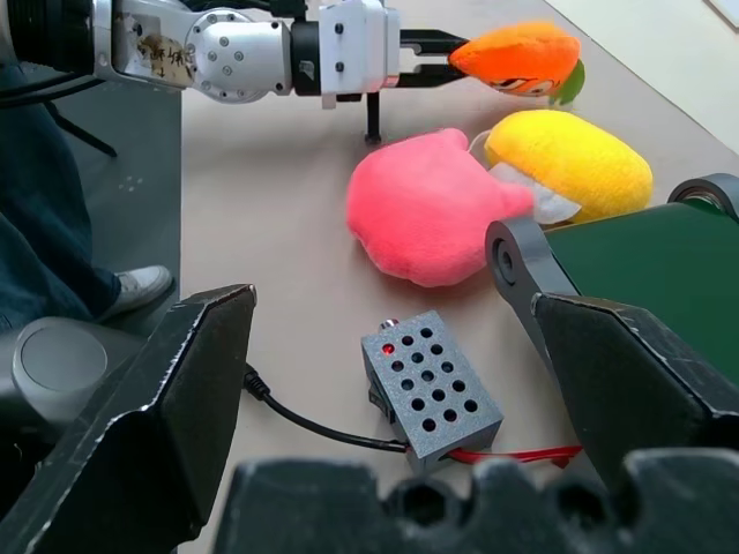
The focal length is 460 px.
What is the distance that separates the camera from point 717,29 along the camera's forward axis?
432 millimetres

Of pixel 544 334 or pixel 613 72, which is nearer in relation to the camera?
pixel 544 334

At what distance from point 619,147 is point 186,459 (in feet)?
0.903

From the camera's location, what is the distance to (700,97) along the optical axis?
1.214 ft

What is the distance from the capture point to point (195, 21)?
11.26 inches

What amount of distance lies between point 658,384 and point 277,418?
0.187m

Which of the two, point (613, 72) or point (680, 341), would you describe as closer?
point (680, 341)

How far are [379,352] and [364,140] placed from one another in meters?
0.209

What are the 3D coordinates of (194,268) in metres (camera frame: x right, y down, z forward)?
(-0.106, -0.005, 0.286)

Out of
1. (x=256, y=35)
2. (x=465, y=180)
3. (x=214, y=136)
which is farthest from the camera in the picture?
(x=214, y=136)

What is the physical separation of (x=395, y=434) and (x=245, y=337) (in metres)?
0.134

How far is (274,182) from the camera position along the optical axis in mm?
335

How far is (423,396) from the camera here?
19.4 centimetres

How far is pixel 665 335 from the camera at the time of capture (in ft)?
0.227

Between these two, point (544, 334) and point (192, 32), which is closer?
point (544, 334)

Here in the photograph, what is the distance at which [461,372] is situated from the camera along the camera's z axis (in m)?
0.201

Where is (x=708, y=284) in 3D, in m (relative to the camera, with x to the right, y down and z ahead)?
(0.134, 0.003, 0.175)

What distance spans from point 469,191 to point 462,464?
0.135 m

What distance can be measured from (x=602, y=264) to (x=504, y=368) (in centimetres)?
7.4

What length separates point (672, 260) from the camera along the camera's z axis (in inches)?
7.29

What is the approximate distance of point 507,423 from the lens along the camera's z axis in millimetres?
215

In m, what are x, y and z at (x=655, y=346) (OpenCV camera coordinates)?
(0.043, 0.010, 0.067)

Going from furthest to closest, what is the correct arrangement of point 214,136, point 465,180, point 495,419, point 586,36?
point 586,36 > point 214,136 > point 465,180 > point 495,419
